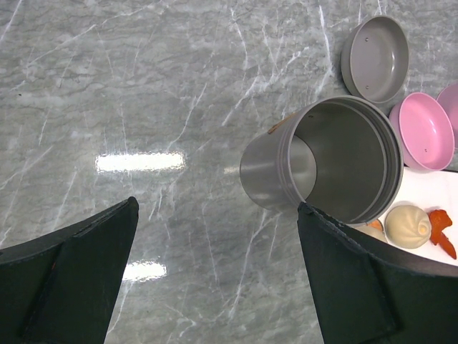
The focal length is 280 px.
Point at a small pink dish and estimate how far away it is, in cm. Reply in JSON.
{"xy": [420, 122], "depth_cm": 41.1}
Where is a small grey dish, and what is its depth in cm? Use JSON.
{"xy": [374, 59], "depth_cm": 40.1}
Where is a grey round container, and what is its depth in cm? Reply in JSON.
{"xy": [333, 157], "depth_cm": 32.9}
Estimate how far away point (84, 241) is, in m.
0.095
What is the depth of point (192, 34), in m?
0.362
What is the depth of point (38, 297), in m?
0.072
